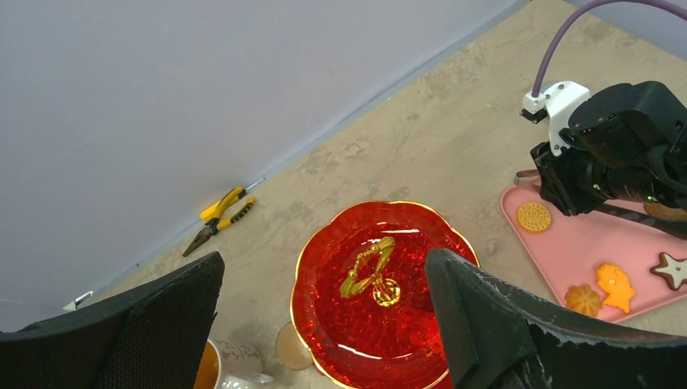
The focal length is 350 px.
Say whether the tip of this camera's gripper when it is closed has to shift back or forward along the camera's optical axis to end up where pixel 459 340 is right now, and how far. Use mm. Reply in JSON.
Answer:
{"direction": "back", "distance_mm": 31}

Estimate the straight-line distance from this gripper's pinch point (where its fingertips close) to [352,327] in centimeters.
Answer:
16.5

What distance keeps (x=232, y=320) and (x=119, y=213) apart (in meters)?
0.264

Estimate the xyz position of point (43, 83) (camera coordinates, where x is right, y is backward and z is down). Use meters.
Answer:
(-0.362, -0.409, -0.135)

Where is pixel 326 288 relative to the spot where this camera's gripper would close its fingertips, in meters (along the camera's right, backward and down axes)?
(-0.012, -0.159, 0.055)

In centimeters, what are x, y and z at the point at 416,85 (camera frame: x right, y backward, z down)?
(13.5, -68.7, -22.2)

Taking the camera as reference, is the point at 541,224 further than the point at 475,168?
No

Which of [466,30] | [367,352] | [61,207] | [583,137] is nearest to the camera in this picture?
[367,352]

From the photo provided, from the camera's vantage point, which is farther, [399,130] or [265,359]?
[399,130]

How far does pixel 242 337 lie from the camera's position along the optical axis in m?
0.547

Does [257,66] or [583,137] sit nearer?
[583,137]

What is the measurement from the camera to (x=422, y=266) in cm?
30.4

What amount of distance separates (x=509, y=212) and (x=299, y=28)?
42.9cm

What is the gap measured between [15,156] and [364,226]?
1.535ft

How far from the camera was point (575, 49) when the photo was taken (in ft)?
2.096

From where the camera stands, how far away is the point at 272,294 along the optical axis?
56.7cm

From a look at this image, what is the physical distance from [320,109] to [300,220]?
21.6 cm

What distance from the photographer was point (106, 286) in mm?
662

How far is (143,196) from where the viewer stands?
0.586 metres

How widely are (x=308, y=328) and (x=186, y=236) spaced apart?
1.515 ft

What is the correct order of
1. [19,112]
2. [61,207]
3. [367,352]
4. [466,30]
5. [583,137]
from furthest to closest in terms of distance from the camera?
[466,30] > [61,207] > [19,112] > [583,137] > [367,352]

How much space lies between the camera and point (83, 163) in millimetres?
496

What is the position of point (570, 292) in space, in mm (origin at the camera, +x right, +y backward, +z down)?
(299, -464, 128)

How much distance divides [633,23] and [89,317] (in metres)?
0.890

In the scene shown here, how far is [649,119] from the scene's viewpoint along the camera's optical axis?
0.890 ft

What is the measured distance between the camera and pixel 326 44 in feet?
1.886

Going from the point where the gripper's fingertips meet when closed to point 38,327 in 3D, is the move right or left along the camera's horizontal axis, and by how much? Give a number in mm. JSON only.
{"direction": "left", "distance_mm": 57}
